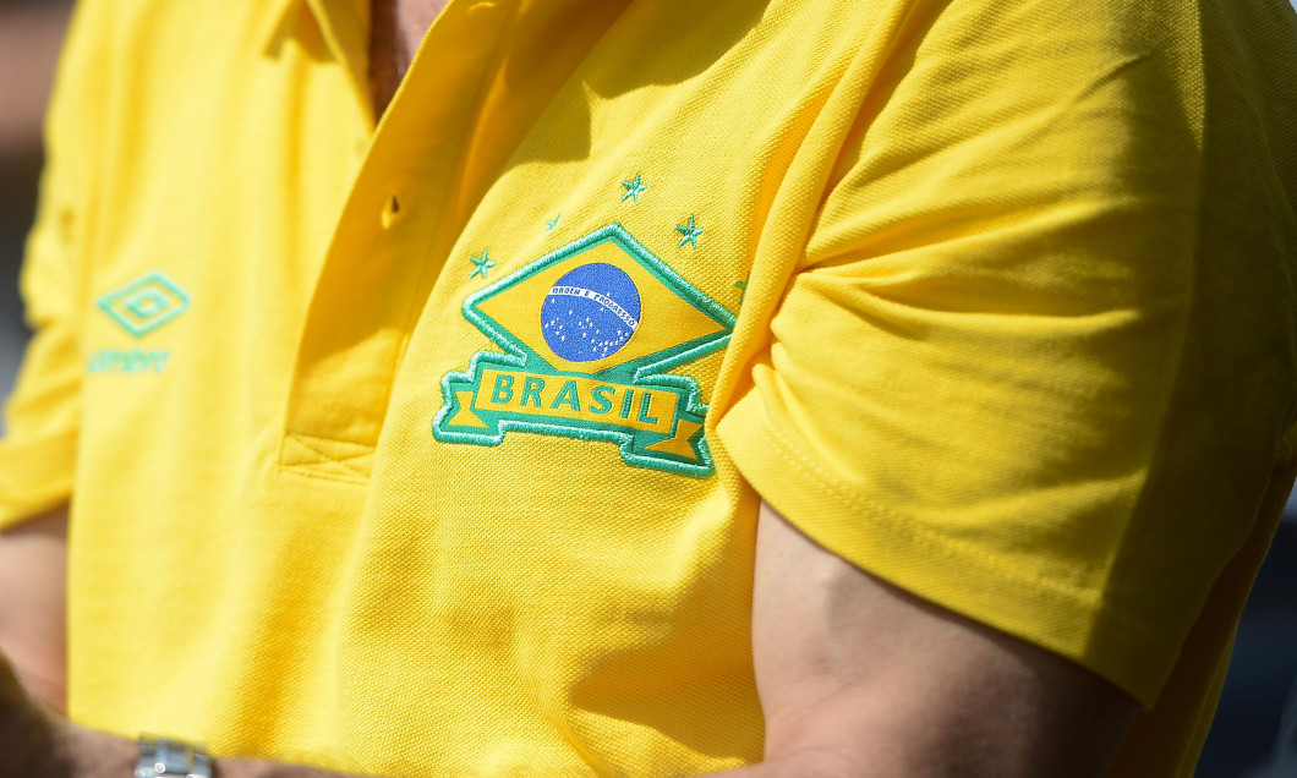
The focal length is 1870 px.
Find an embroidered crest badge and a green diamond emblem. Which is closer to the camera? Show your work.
Embroidered crest badge: pixel (590, 354), depth ≈ 65.3 cm
Green diamond emblem: pixel (146, 303), depth ≈ 80.1 cm
Depths: 65.3 < 80.1
Answer: embroidered crest badge
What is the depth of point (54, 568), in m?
0.855
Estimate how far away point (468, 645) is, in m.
0.658
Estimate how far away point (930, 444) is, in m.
0.590
